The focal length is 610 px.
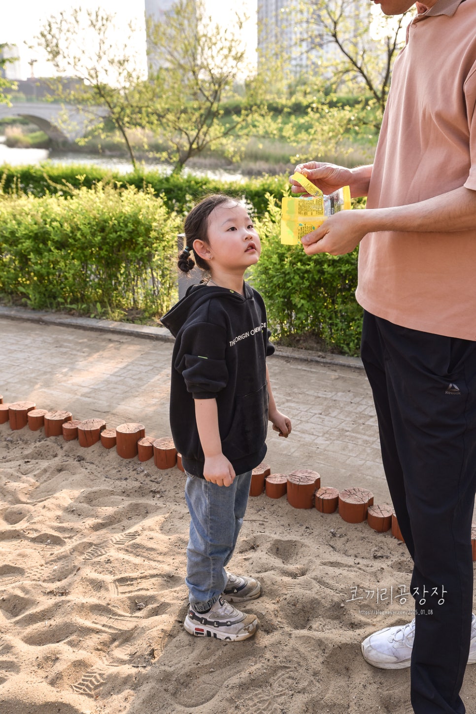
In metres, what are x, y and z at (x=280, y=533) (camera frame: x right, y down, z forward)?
(0.21, 0.89, 3.09)

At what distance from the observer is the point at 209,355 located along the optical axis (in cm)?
208

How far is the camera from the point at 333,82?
13.2 m

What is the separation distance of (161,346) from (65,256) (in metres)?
2.00

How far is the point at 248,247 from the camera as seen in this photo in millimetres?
2160

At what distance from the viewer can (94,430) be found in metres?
4.04

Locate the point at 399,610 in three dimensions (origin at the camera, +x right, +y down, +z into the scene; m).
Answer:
(0.66, 1.04, 2.51)

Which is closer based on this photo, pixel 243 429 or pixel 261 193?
pixel 243 429

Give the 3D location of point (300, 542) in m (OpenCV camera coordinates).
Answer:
(0.30, 0.90, 2.98)

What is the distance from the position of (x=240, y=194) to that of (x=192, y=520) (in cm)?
166

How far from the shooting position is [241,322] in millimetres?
2213

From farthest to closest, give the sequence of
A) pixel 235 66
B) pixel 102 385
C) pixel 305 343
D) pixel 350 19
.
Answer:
pixel 235 66
pixel 350 19
pixel 305 343
pixel 102 385

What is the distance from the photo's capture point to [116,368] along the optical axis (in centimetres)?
556

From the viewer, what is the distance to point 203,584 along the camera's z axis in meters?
2.38

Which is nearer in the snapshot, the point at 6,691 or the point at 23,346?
the point at 6,691

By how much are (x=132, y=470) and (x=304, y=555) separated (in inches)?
52.8

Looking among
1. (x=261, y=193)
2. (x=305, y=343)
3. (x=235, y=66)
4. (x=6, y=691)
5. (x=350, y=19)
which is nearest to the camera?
(x=6, y=691)

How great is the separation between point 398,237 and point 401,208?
147mm

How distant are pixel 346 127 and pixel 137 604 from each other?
39.0ft

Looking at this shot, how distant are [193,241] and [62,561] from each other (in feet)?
5.44

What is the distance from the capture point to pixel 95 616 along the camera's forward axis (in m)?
2.52

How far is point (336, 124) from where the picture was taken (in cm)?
1262

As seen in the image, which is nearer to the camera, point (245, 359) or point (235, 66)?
point (245, 359)
